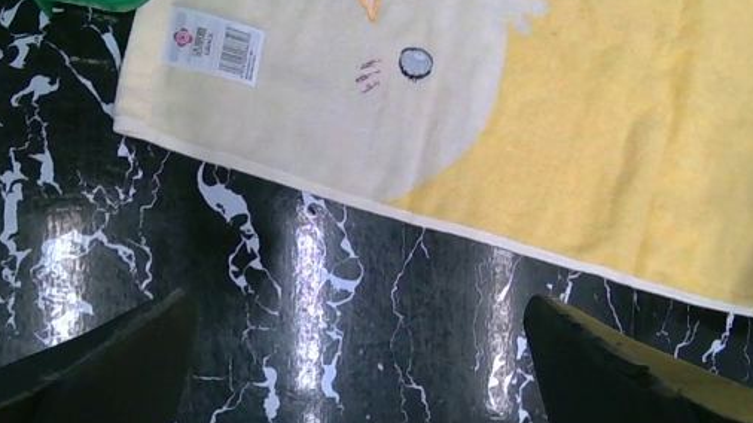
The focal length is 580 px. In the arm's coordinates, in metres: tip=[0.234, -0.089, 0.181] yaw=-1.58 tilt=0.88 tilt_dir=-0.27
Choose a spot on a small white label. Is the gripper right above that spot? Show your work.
Small white label: pixel (209, 43)
Going straight down, the gripper lands at: (266, 253)
Gap right in the picture ≈ -0.031 m
Gap up in the picture ≈ 0.110 m
Picture right, in the arm's axes = (cos(yaw), sin(yaw)) = (cos(-1.58), sin(-1.58)) = (-0.009, -1.000)
Picture up, in the arm's axes = (-sin(yaw), cos(yaw)) = (1.000, -0.009)
Move = gap right × picture right + gap up × picture up = -0.031 × (-0.009, -1.000) + 0.110 × (1.000, -0.009) = (0.110, 0.030) m
Target = tip + move = (0.234, -0.089) + (0.110, 0.030) = (0.344, -0.059) m
Length of the move = √(0.110² + 0.030²) = 0.114 m
Lined up (within 0.02 m)? 0.114 ≥ 0.02, so no
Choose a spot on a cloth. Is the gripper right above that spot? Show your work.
Cloth: pixel (526, 58)
Going straight down, the gripper lands at: (266, 253)
Gap right in the picture ≈ 0.156 m
Gap up in the picture ≈ 0.118 m
Picture right, in the arm's axes = (cos(yaw), sin(yaw)) = (cos(-1.58), sin(-1.58)) = (-0.009, -1.000)
Picture up, in the arm's axes = (-sin(yaw), cos(yaw)) = (1.000, -0.009)
Move = gap right × picture right + gap up × picture up = 0.156 × (-0.009, -1.000) + 0.118 × (1.000, -0.009) = (0.117, -0.157) m
Target = tip + move = (0.234, -0.089) + (0.117, -0.157) = (0.351, -0.246) m
Length of the move = √(0.117² + (-0.157)²) = 0.196 m
Lined up (within 0.02 m)? 0.196 ≥ 0.02, so no
